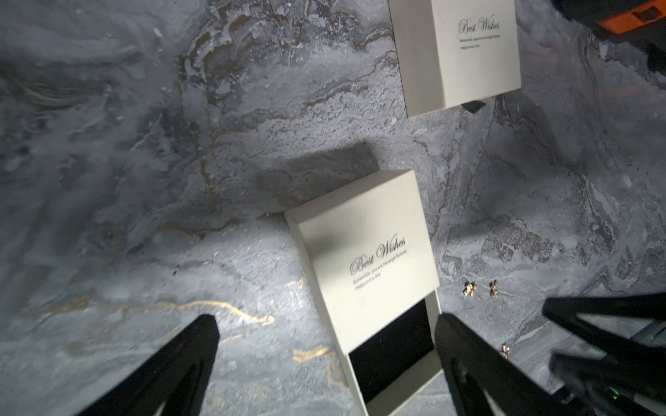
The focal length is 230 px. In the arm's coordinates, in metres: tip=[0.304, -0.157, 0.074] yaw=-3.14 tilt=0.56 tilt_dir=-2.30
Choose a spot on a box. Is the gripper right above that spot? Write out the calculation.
Box: pixel (378, 267)
Spot straight below the gripper: (290, 271)
Error right in the image ≈ 0.044 m
Error up in the image ≈ 0.009 m
Image right, in the arm's axes = (cos(yaw), sin(yaw)) = (cos(-3.14), sin(-3.14)) = (-1.000, -0.002)
Image up, in the arm's axes = (-sin(yaw), cos(yaw)) = (0.002, -1.000)
Move = error right × image right + error up × image up = 0.044 × (-1.000, -0.002) + 0.009 × (0.002, -1.000) = (-0.044, -0.009) m
Goal = tip + move = (0.304, -0.157) + (-0.044, -0.009) = (0.260, -0.166) m
Distance to move = √((-0.044)² + (-0.009)²) = 0.045 m
Lined up (within 0.02 m)? 0.045 ≥ 0.02, so no
